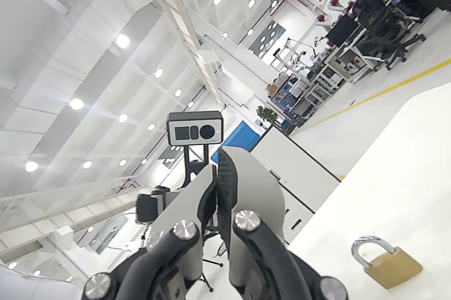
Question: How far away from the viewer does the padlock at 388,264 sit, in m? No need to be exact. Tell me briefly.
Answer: The depth of the padlock at 388,264 is 0.24 m.

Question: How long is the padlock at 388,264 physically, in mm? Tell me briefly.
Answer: Along its longest axis, the padlock at 388,264 measures 61 mm.

